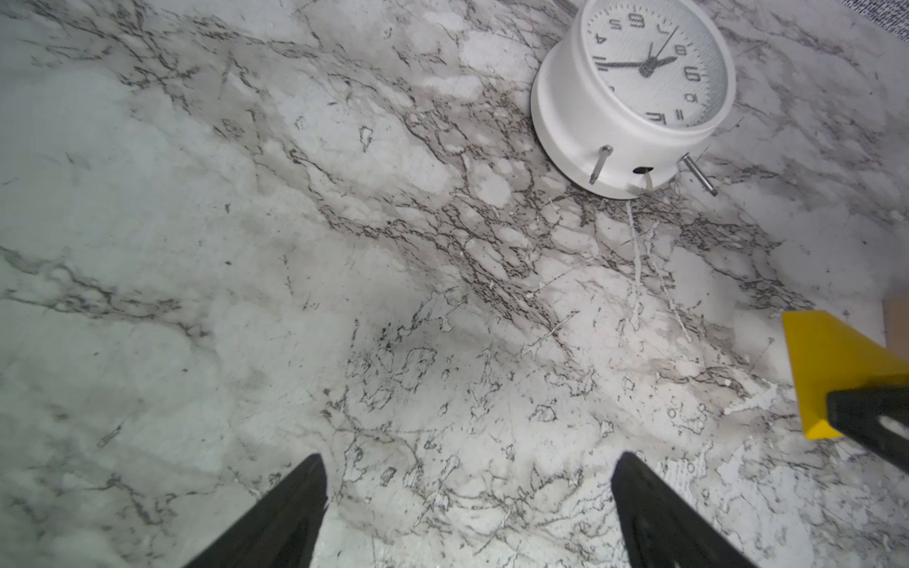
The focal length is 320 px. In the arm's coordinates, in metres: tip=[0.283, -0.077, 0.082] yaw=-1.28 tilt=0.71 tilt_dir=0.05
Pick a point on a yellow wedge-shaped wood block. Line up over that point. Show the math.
Yellow wedge-shaped wood block: pixel (838, 359)
Going straight down, the gripper lands at: (435, 427)
Gap right in the picture ≈ 0.179 m
Gap up in the picture ≈ 0.031 m
Picture right, in the arm's axes = (cos(yaw), sin(yaw)) = (cos(-1.28), sin(-1.28)) = (0.287, -0.958)
Picture up, in the arm's axes = (-sin(yaw), cos(yaw)) = (0.958, 0.287)
Move = gap right × picture right + gap up × picture up = 0.179 × (0.287, -0.958) + 0.031 × (0.958, 0.287) = (0.081, -0.163) m
Target = tip + move = (0.283, -0.077) + (0.081, -0.163) = (0.364, -0.240) m
Length of the move = √(0.081² + (-0.163)²) = 0.182 m
Lined up before moving (within 0.02 m)? 0.182 ≥ 0.02, so no
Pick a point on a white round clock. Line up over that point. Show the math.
White round clock: pixel (632, 95)
Going straight down, the gripper lands at: (435, 427)
Gap right in the picture ≈ 0.105 m
Gap up in the picture ≈ 0.171 m
Picture right, in the arm's axes = (cos(yaw), sin(yaw)) = (cos(-1.28), sin(-1.28)) = (0.287, -0.958)
Picture up, in the arm's axes = (-sin(yaw), cos(yaw)) = (0.958, 0.287)
Move = gap right × picture right + gap up × picture up = 0.105 × (0.287, -0.958) + 0.171 × (0.958, 0.287) = (0.194, -0.052) m
Target = tip + move = (0.283, -0.077) + (0.194, -0.052) = (0.477, -0.129) m
Length of the move = √(0.194² + (-0.052)²) = 0.201 m
Lined up before moving (within 0.02 m)? 0.201 ≥ 0.02, so no
